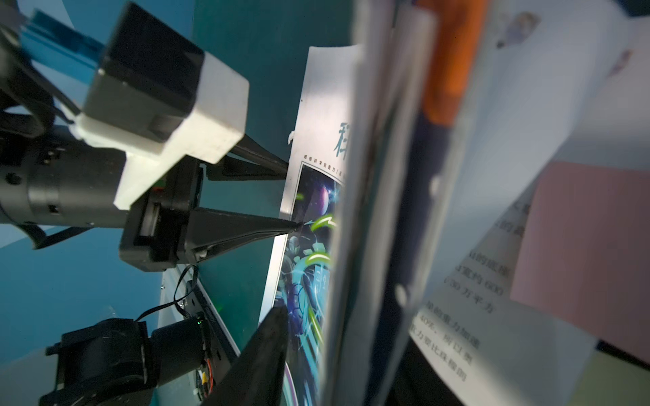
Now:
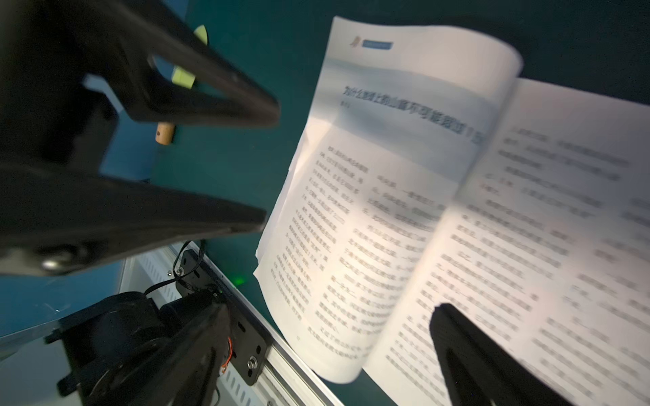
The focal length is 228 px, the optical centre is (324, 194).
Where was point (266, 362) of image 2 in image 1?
hidden
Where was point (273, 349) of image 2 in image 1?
hidden
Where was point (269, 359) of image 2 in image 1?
hidden
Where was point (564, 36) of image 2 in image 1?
out of view
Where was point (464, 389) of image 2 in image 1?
on the gripper
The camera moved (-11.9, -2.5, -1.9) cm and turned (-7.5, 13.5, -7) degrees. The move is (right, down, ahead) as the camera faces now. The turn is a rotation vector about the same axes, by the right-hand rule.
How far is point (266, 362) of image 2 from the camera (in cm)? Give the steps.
Match in image 1: hidden, so can't triangulate
Depth: about 28.1 cm
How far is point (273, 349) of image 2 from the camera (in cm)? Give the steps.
Match in image 1: hidden, so can't triangulate
Depth: about 27.4 cm
